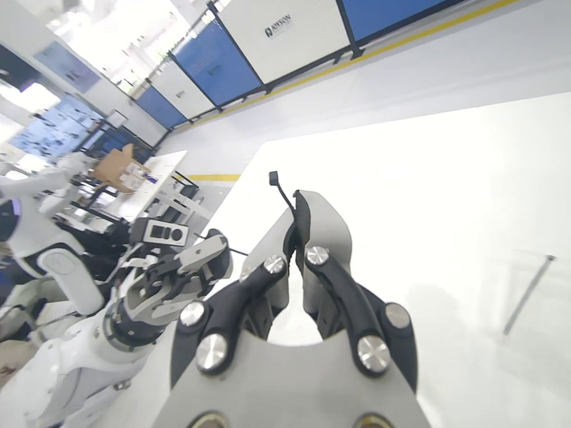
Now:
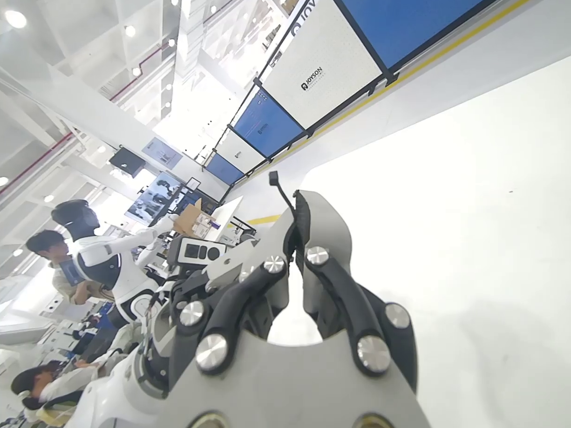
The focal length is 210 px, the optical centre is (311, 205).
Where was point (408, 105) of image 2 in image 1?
[369, 88]
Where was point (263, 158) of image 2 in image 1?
[212, 105]
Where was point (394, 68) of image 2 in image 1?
[361, 42]
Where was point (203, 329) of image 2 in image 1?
on the gripper
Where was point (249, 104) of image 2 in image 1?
[200, 33]
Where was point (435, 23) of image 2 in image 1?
[408, 8]
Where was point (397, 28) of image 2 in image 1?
out of view
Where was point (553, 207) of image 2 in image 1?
[426, 222]
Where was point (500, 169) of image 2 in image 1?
[408, 187]
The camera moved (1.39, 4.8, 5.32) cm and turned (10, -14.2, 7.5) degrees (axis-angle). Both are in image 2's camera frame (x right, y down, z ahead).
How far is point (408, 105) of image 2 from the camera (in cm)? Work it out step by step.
In image 1: (369, 88)
Lens distortion: small
Without the rotation = (369, 88) rotated by (-10, 14.2, -7.5) degrees = (408, 114)
Parallax in y = 114 - 105 = 9 px, too small to triangulate
Estimated depth ≈ 172.5 cm
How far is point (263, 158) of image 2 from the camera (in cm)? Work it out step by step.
In image 1: (212, 105)
Lens distortion: small
Without the rotation = (212, 105) rotated by (-10, 14.2, -7.5) degrees = (266, 161)
Parallax in x = 266 - 263 = 3 px, too small to triangulate
Estimated depth ≈ 396.8 cm
